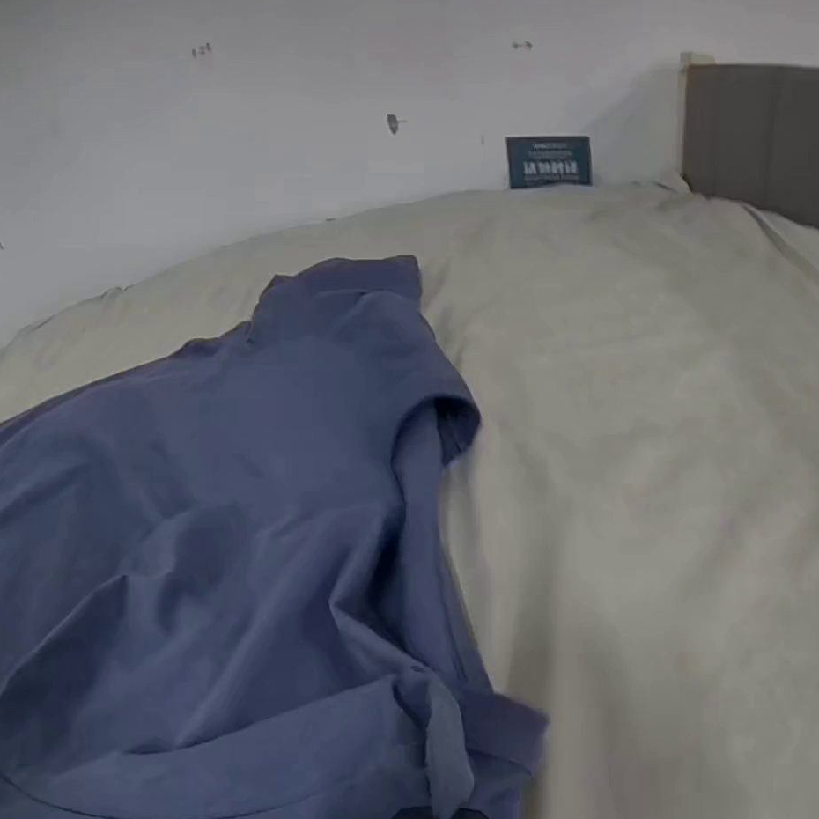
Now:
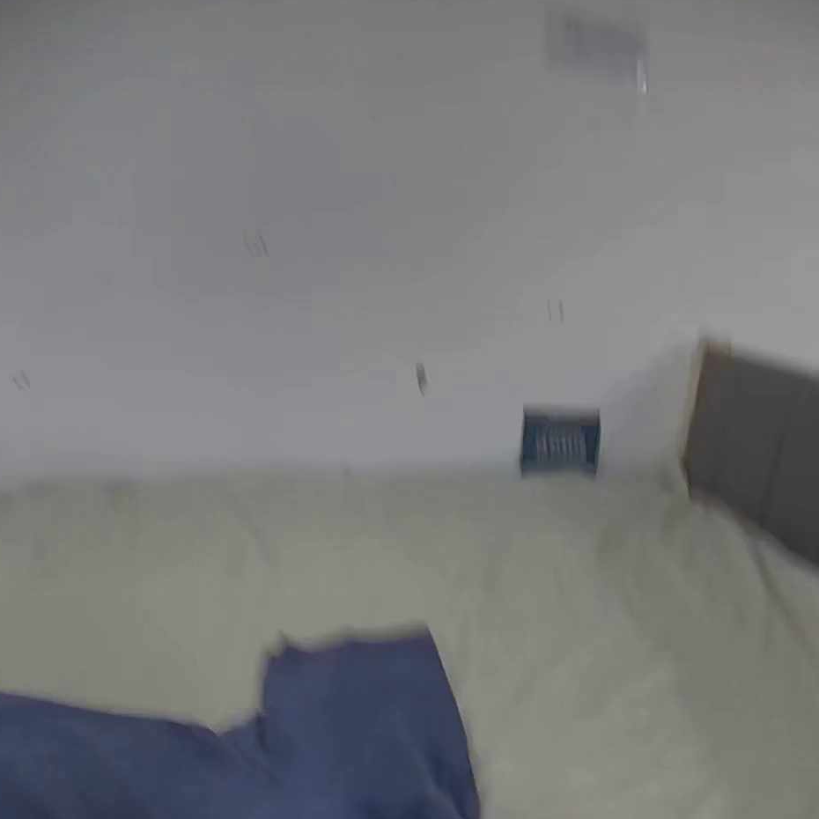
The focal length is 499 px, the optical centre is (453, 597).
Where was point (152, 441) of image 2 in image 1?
[134, 249]
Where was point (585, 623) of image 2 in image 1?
[572, 257]
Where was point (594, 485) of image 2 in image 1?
[588, 189]
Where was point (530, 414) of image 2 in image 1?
[513, 142]
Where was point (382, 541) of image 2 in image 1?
[365, 243]
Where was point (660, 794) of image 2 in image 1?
[659, 354]
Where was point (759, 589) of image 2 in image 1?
[763, 246]
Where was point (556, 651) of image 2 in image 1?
[540, 273]
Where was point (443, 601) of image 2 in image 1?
[424, 260]
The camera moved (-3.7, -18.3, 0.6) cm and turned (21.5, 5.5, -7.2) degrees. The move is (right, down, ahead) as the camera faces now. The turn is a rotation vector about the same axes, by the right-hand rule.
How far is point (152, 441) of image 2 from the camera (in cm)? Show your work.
Match in image 1: (134, 249)
Lens distortion: too large to triangulate
Depth by eye ≈ 96.2 cm
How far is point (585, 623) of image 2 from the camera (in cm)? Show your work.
Match in image 1: (572, 257)
Lens distortion: too large to triangulate
Depth by eye ≈ 54.1 cm
